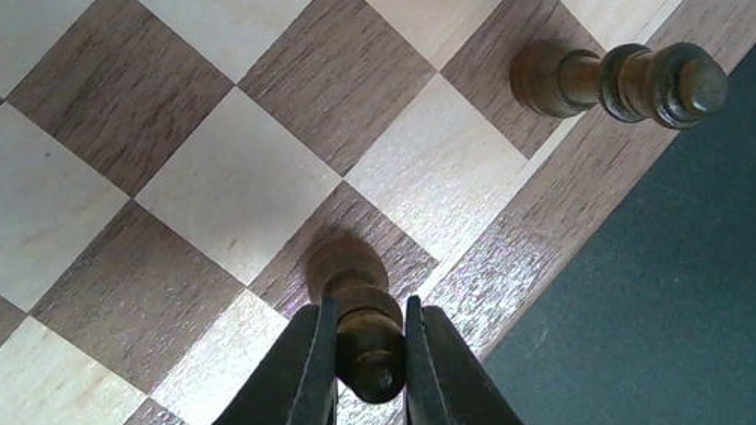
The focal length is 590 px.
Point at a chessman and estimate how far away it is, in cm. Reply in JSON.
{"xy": [675, 84], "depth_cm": 8.8}
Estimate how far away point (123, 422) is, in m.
0.122
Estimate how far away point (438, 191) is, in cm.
13.0
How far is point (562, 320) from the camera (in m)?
0.168
